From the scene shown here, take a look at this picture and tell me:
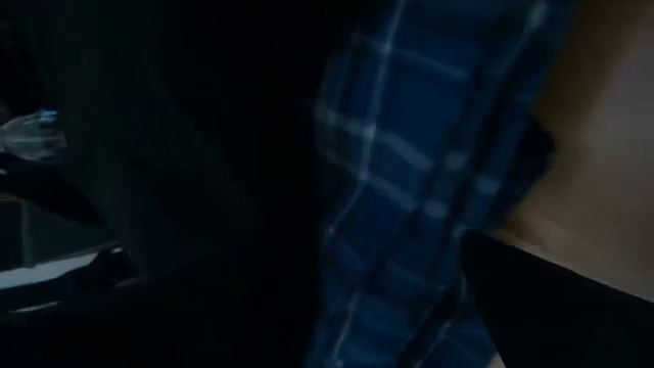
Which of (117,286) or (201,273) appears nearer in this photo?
(201,273)

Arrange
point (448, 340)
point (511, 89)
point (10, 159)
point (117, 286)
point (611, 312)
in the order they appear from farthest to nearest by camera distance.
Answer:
1. point (117, 286)
2. point (10, 159)
3. point (448, 340)
4. point (511, 89)
5. point (611, 312)

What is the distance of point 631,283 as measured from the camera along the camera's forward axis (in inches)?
4.31

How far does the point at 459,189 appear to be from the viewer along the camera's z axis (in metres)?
0.111

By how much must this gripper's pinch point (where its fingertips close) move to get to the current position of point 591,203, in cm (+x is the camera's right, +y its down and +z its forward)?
(8.2, -1.2, 0.6)

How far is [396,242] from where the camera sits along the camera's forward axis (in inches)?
4.75

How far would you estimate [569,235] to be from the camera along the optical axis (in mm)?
121

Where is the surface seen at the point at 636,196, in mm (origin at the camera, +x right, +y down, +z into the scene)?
(99, 3, 106)

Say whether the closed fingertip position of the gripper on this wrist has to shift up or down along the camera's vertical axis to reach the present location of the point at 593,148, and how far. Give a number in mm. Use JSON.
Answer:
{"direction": "up", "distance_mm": 31}

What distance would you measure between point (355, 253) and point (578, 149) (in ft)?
0.287

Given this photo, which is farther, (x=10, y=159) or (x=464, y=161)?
(x=10, y=159)

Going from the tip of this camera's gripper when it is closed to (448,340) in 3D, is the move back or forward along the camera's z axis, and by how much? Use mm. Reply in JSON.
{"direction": "forward", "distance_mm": 30}

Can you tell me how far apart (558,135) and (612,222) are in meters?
0.034

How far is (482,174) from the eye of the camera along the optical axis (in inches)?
4.30

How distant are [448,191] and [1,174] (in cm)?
62.1

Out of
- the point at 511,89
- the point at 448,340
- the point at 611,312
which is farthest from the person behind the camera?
the point at 448,340

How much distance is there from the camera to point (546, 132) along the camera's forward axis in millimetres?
119

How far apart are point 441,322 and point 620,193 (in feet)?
0.254

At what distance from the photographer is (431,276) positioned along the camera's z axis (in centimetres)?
12.1

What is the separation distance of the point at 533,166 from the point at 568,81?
31mm

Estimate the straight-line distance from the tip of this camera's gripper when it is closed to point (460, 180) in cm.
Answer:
3.9

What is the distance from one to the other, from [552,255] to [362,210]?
0.249 ft

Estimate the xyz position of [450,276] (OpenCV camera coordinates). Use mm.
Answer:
(45, 33, 121)

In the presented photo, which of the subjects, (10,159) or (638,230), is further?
(10,159)

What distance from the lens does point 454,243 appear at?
118mm

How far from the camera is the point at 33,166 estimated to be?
0.486m

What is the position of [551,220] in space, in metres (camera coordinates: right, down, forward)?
(0.085, 0.013, 0.125)
